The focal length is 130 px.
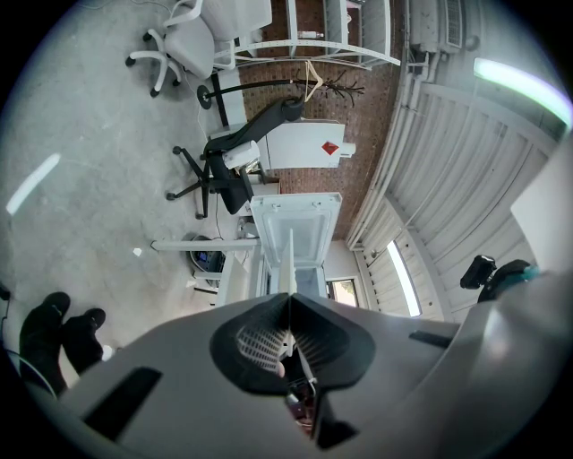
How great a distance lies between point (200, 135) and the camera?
3.451 ft

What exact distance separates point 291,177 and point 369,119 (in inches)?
58.89

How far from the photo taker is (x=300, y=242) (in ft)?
1.475

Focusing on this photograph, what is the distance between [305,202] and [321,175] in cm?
207.7

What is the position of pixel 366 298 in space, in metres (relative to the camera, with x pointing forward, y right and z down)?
(2.651, 1.826, 1.730)

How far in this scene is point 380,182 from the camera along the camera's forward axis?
1981mm

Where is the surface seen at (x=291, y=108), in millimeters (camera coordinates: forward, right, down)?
(690, 20, -725)

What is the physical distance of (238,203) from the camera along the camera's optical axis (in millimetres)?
980

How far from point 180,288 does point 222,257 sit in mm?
512

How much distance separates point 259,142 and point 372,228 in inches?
115.69

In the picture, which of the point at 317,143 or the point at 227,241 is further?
the point at 317,143

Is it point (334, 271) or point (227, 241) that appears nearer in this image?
point (227, 241)

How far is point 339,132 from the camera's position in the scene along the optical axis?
46.32 inches

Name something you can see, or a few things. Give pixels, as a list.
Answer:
- plate [289,260]

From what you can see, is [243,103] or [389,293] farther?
[389,293]

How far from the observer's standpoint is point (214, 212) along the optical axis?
1.384 metres

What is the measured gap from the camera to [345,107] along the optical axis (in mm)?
1360

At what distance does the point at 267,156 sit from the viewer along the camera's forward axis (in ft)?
4.496
